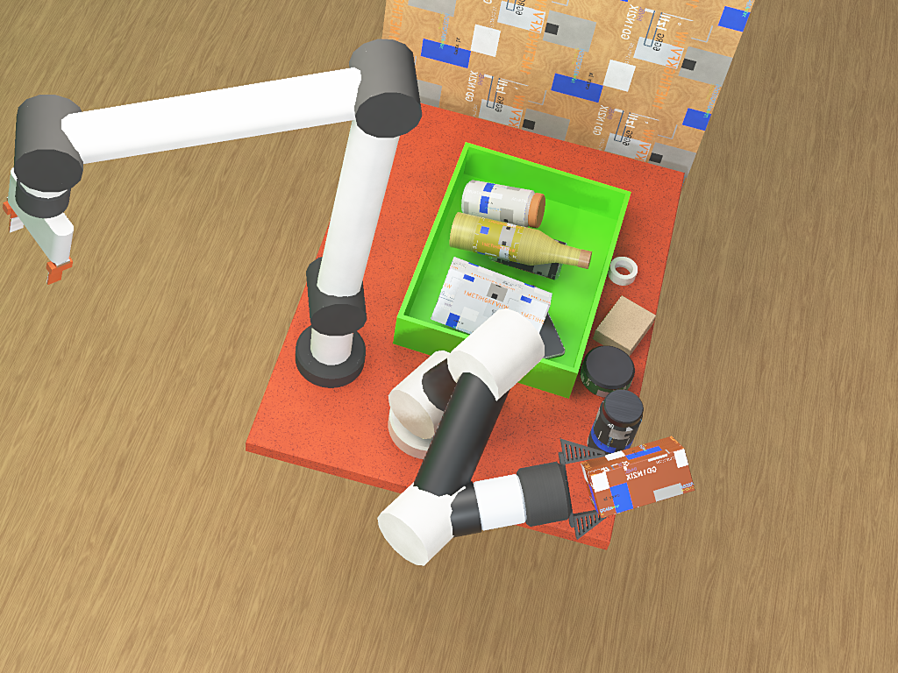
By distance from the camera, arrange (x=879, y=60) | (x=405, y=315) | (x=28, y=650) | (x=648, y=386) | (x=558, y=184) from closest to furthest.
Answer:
(x=405, y=315)
(x=558, y=184)
(x=28, y=650)
(x=648, y=386)
(x=879, y=60)

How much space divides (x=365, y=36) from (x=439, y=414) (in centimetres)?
210.0

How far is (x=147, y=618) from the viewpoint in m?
3.098

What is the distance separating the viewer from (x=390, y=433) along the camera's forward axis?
235.1 centimetres

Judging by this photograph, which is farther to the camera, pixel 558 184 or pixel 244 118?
pixel 558 184

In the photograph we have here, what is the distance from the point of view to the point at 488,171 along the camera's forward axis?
265.8 cm

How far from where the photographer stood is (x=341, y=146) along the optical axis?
3883 millimetres

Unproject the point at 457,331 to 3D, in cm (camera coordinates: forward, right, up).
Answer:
(248.6, 1.4, 0.8)

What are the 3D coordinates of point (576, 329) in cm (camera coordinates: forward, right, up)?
(251.7, 21.3, 1.1)

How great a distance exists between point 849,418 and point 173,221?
1697mm

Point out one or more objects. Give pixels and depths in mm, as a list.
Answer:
- jar [503,203]: 2513 mm
- can [607,370]: 2439 mm

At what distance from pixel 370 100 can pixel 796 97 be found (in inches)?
101.32

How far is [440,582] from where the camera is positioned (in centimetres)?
322.2

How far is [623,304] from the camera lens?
2.527 metres

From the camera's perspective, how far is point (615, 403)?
2.296 meters

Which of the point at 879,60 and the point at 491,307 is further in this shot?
the point at 879,60

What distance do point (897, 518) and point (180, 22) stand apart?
224.4 cm

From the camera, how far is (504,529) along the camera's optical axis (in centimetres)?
331.2
